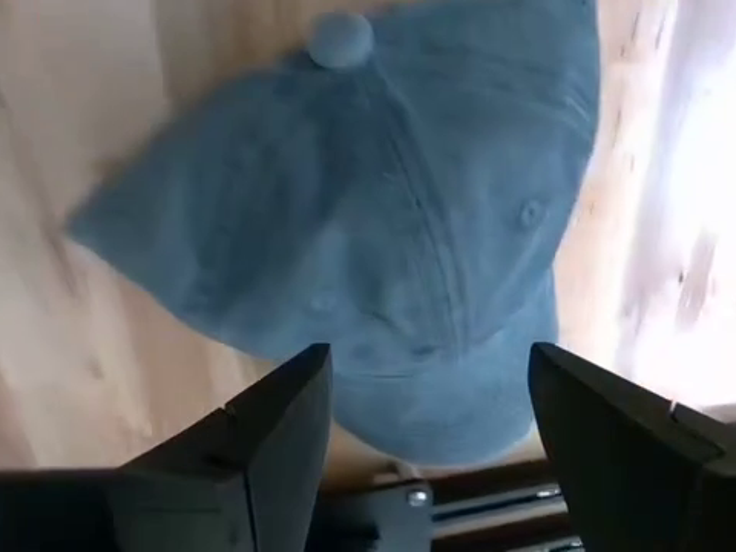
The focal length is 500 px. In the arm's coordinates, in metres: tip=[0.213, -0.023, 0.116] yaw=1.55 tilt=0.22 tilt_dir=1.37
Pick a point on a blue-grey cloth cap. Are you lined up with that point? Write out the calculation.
Blue-grey cloth cap: at (384, 230)
Going straight down, the gripper lands at: (375, 245)
Error right in the image ~ 0.003 m
Error up in the image ~ 0.005 m
Image right, in the arm's axes = (cos(yaw), sin(yaw)) = (cos(1.55), sin(1.55)) = (0.021, 1.000)
Image up, in the arm's axes = (-sin(yaw), cos(yaw)) = (-1.000, 0.021)
Move = error right * image right + error up * image up = 0.003 * (0.021, 1.000) + 0.005 * (-1.000, 0.021) = (-0.005, 0.003) m
New position = tip + move = (0.213, -0.023) + (-0.005, 0.003) = (0.208, -0.020) m
Length of the move = sqrt((-0.005)**2 + 0.003**2) = 0.006 m
Lined up (within 0.02 m)? 0.006 < 0.02, so yes
